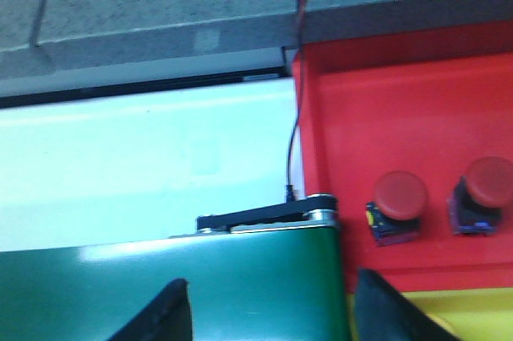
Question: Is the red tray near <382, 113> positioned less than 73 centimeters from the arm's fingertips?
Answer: yes

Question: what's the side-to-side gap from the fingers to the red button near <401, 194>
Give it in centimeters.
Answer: It comes to 9.1 centimeters to the right.

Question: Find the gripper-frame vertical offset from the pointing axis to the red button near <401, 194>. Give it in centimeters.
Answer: It's 3.5 centimeters down in the gripper's frame.

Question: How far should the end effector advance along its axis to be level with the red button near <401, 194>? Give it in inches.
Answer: Approximately 7.2 inches.

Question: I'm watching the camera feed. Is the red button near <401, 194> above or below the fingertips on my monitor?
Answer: In the camera image, the red button near <401, 194> is above the fingertips.

